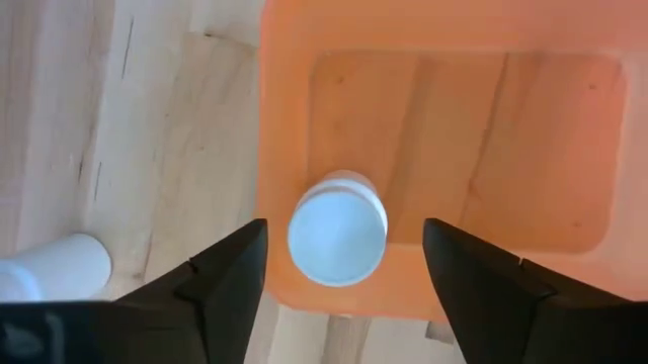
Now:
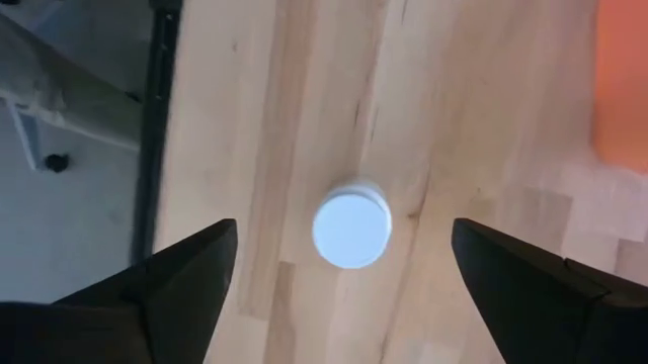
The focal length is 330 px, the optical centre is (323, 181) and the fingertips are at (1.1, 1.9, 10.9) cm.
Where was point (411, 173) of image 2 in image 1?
[134, 235]
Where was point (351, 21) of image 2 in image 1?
[74, 71]
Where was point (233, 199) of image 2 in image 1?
out of view
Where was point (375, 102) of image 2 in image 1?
[98, 159]
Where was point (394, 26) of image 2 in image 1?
[115, 78]
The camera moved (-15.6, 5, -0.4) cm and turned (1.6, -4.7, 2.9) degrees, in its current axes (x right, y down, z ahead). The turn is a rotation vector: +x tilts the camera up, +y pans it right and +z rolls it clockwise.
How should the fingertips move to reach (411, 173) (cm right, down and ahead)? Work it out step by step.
Match in image 1: (134, 235)
Lens distortion: small
Corrected for the turn = (134, 235) rotated by (-1.6, 4.7, -2.9) degrees = (171, 251)
Disparity in x = 171 − 411 = -240 px
Pixels from centre = 171 − 323 = -152 px
Depth = (focal length × move right − pixels from centre × move ahead) ÷ disparity = (330 × (-15.6) − (-152) × (-0.4)) ÷ (-240) = (-5148 − 60.8) ÷ (-240) = -5208.8 ÷ (-240) = 21.7 cm
Right of the camera = (x − centre x) × depth ÷ focal length = (411 − 323) × 21.7 ÷ 330 = 5.8 cm
Down from the camera = (y − centre y) × depth ÷ focal length = (173 − 181) × 21.7 ÷ 330 = -0.5 cm
Offset = (right, down, depth) − fingertips = (5.8, -0.5, 21.7) − (1.1, 1.9, 10.9) = (4.7, -2.4, 10.8) cm
If I closed now, would that point be between the fingertips? no
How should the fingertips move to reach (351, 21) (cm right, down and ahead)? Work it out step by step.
Match in image 1: (74, 71)
Lens distortion: small
Corrected for the turn = (74, 71) rotated by (-1.6, 4.7, -2.9) degrees = (111, 98)
Disparity in x = 111 − 351 = -240 px
Pixels from centre = 111 − 323 = -212 px
Depth = (focal length × move right − pixels from centre × move ahead) ÷ disparity = (330 × (-15.6) − (-212) × (-0.4)) ÷ (-240) = (-5148 − 84.8) ÷ (-240) = -5232.8 ÷ (-240) = 21.8 cm
Right of the camera = (x − centre x) × depth ÷ focal length = (351 − 323) × 21.8 ÷ 330 = 1.8 cm
Down from the camera = (y − centre y) × depth ÷ focal length = (21 − 181) × 21.8 ÷ 330 = -10.6 cm
Offset = (right, down, depth) − fingertips = (1.8, -10.6, 21.8) − (1.1, 1.9, 10.9) = (0.7, -12.5, 10.9) cm
If I closed now, would that point be between the fingertips? no
